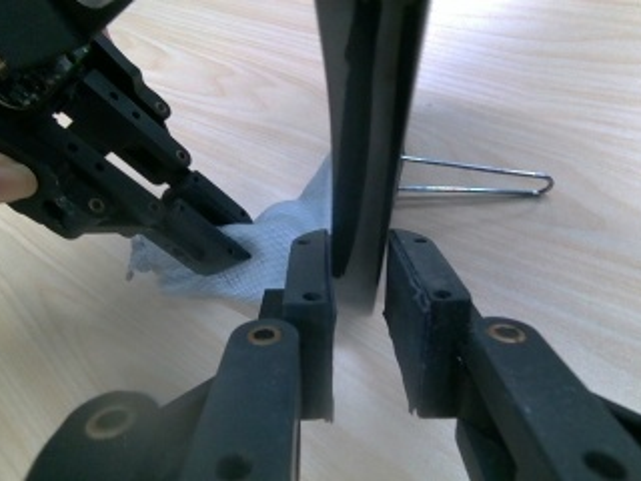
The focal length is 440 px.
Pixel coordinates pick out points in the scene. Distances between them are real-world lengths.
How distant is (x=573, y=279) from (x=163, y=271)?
178 millimetres

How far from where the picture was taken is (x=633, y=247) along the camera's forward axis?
0.589 feet

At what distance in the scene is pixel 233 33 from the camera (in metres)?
0.342

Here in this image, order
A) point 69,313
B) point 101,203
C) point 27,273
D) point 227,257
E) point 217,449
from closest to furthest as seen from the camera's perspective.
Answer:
point 217,449 → point 101,203 → point 227,257 → point 69,313 → point 27,273

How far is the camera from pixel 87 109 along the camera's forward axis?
0.163m

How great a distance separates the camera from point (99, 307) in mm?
221

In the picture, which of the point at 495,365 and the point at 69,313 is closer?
the point at 495,365

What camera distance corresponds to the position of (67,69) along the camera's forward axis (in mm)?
145

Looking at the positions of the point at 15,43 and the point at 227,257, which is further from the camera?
the point at 227,257

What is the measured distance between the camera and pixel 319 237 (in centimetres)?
10.9

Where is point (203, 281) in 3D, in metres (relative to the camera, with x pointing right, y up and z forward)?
(-0.053, -0.019, 0.197)

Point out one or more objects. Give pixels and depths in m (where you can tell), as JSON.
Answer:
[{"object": "thin black tray", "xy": [373, 121]}, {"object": "cloth", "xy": [271, 245], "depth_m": 0.187}]

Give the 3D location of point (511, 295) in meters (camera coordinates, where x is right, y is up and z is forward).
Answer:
(0.079, -0.023, 0.180)

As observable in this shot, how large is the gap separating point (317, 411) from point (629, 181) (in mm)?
192

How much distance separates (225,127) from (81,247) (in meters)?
0.112

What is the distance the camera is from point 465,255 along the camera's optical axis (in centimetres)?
19.4

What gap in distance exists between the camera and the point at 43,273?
0.243 meters

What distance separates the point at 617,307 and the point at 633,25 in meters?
0.185
